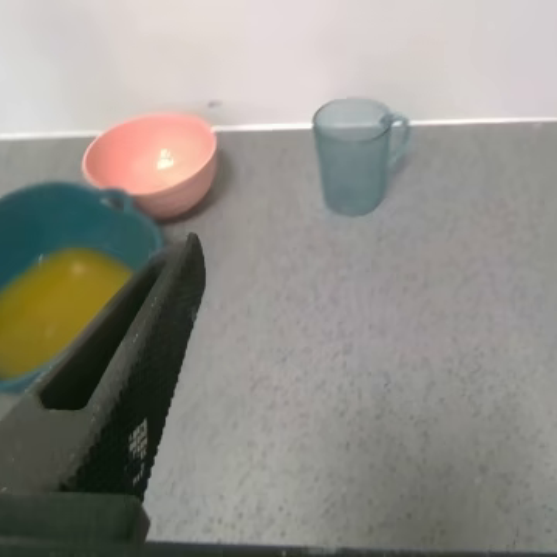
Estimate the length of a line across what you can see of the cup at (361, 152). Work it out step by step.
Real size ≈ 12.8 cm
Edge pixels: (361, 99), (361, 214)
Size in pixels = 214 - 99 = 115 px
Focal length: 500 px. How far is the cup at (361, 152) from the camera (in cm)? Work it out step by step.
Distance = focal length * real size / size in pixels = 500 * 12.8 / 115 = 55.7 cm
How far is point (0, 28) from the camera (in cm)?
61.0
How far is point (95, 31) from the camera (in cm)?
61.5
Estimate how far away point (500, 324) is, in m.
0.494
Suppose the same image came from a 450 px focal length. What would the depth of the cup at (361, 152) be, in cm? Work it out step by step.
Distance = focal length * real size / size in pixels = 450 * 12.8 / 115 = 50.1 cm
